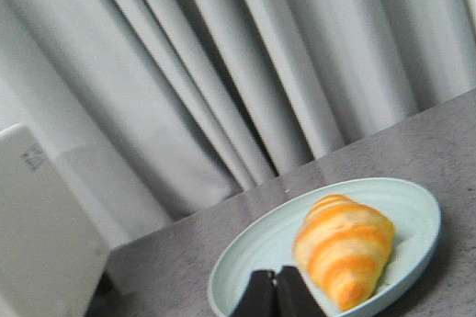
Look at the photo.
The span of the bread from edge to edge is 7.4 centimetres.
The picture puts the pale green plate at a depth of 45.3 centimetres.
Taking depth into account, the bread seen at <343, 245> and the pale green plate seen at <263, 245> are 14.1 centimetres apart.
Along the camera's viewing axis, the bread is 32.9 centimetres out.
